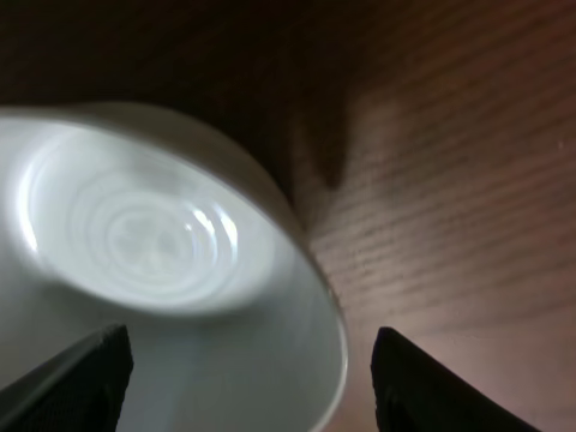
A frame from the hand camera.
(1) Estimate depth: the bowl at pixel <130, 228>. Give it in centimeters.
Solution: 12.5
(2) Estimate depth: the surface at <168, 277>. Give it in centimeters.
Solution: 13.7
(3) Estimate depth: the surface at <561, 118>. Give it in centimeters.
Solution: 10.6
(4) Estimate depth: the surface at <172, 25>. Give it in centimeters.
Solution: 9.4
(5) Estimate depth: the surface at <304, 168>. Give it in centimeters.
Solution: 11.4
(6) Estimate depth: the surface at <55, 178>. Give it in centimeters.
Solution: 11.3
